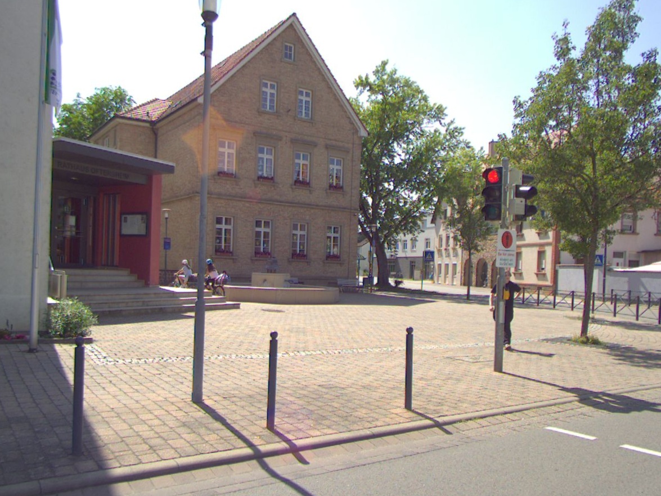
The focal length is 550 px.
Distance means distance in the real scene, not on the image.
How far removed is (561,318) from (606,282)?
21.6m

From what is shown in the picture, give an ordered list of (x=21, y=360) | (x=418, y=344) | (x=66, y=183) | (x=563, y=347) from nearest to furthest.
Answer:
(x=21, y=360) < (x=418, y=344) < (x=563, y=347) < (x=66, y=183)

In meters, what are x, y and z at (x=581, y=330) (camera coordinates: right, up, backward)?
(7.03, -2.25, -16.35)

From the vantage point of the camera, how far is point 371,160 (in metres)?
40.1

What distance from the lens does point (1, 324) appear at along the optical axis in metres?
9.39

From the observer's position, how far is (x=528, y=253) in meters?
48.8

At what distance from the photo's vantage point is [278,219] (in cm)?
3259

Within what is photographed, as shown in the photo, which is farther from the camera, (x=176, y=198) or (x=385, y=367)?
(x=176, y=198)

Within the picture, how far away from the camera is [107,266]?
55.7 feet

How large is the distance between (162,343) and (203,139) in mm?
4430

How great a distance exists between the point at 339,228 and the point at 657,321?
18182 millimetres

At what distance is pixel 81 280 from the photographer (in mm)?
15498

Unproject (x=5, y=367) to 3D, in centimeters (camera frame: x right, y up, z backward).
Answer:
(-414, -146, -663)

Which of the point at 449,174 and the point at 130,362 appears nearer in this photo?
the point at 130,362

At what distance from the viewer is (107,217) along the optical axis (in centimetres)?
1817

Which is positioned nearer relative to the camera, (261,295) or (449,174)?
(261,295)

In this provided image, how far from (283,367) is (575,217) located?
29.0ft

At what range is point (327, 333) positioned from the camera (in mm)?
11980

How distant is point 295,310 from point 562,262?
32740 mm

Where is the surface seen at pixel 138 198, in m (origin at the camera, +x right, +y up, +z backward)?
(-6.21, 1.55, -17.42)

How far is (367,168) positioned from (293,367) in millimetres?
33882

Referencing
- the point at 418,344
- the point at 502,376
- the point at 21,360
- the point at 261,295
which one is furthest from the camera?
the point at 261,295

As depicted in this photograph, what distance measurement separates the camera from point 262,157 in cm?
3209
